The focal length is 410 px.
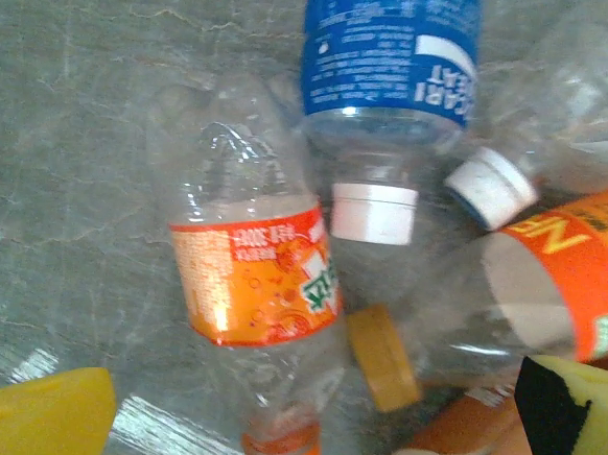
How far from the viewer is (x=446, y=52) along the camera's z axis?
12.7 cm

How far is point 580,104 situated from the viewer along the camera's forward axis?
14.3 cm

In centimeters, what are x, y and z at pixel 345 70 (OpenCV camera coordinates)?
(1.3, -4.9, 12.8)

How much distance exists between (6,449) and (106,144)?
0.14m

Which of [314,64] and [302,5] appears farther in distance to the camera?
[302,5]

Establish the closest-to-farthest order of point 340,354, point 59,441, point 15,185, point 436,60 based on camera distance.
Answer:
point 59,441 → point 436,60 → point 340,354 → point 15,185

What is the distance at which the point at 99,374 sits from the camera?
0.09m

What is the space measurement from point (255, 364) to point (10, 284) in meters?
0.12

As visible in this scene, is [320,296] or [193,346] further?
[193,346]

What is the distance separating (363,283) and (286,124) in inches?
3.41

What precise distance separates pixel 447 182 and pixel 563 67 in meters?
0.06

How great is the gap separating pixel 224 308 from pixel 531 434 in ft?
0.29

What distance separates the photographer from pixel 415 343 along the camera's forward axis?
0.16m

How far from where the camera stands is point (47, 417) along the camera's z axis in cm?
7.4

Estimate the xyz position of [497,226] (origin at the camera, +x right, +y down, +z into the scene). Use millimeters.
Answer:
(80, 0, 168)

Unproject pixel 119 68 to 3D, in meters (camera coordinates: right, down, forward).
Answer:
(-0.079, -0.069, 0.176)

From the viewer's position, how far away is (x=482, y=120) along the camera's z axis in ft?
0.63

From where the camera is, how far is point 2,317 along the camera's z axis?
0.17 meters

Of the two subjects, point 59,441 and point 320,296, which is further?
point 320,296

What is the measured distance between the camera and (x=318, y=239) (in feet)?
0.45

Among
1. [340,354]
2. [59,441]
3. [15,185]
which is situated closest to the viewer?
[59,441]

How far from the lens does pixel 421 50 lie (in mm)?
125

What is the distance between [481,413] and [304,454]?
0.241 ft
